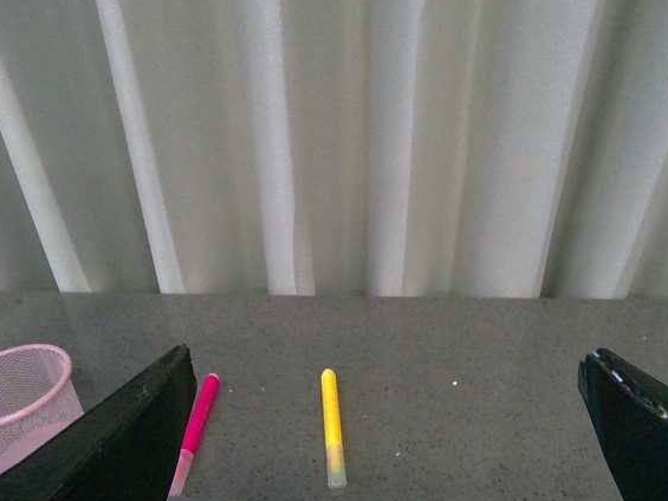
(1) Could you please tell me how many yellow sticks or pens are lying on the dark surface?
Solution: Just one.
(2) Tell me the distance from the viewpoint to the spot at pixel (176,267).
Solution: 25.0 inches
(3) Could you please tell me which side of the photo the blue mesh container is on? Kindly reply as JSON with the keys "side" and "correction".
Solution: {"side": "left", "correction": "The mesh container is pink, not blue."}
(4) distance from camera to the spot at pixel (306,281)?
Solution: 25.7 inches
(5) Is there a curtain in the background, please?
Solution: Yes, there is.
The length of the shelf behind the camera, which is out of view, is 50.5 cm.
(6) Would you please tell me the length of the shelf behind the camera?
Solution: The shelf behind the camera is 50.5 cm long.
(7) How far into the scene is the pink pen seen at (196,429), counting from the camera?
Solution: 17.2 inches
